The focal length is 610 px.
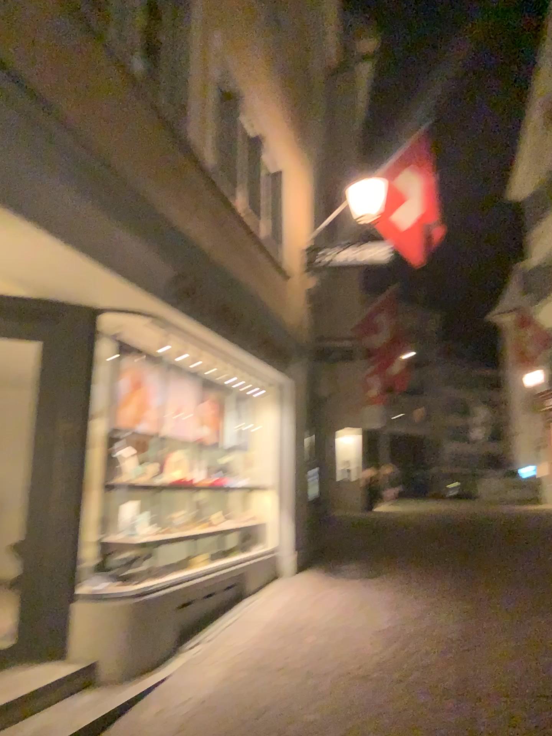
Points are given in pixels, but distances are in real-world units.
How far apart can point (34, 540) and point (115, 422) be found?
1.12m

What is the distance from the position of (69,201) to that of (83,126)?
53cm

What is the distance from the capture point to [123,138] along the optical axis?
415 cm

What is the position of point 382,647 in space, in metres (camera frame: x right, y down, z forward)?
(0.81, 2.17, 4.63)

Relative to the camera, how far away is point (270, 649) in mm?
4570

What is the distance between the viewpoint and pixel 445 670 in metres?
4.20

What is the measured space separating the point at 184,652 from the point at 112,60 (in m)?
4.28

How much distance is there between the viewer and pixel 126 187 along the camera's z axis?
4164mm

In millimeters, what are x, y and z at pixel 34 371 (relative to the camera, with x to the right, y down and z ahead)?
(-1630, 73, 4160)

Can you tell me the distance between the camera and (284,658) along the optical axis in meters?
4.39

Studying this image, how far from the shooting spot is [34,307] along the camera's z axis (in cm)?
419

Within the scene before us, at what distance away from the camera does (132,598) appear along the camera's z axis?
426 cm

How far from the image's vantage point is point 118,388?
487 centimetres

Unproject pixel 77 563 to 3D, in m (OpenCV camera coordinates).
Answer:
(-1.30, 1.34, 4.05)

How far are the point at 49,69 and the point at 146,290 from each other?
4.97 feet

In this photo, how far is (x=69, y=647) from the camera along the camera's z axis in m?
3.87
